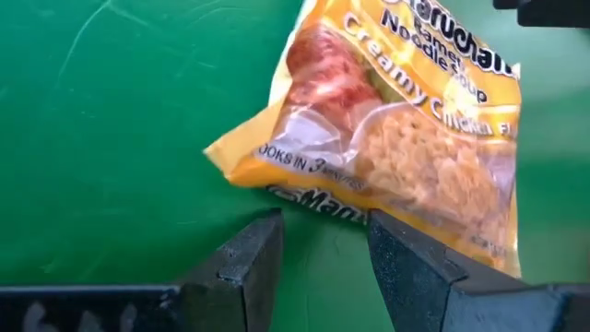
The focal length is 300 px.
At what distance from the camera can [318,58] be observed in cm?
9.4

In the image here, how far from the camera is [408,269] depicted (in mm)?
72

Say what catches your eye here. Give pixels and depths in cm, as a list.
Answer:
- Creamy Chicken packet [396,158]: 9.9 cm

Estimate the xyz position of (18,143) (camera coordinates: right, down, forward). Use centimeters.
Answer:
(-7.1, -0.7, 7.6)

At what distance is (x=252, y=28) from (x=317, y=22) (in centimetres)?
3.1

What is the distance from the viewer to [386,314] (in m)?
0.121

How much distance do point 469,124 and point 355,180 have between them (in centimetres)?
6.2

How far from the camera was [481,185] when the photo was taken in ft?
0.386

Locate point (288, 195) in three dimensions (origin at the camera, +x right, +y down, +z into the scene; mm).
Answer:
(-3, 8, 96)

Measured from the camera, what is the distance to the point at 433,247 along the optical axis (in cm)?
7.3

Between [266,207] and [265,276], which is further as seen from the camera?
[266,207]

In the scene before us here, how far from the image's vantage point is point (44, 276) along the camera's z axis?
73mm

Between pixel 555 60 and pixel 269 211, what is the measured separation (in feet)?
1.033

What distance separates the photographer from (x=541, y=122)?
232 millimetres

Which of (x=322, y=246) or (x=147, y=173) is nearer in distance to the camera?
(x=147, y=173)

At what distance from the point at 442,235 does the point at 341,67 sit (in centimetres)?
7.2

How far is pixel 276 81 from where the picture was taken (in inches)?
3.64
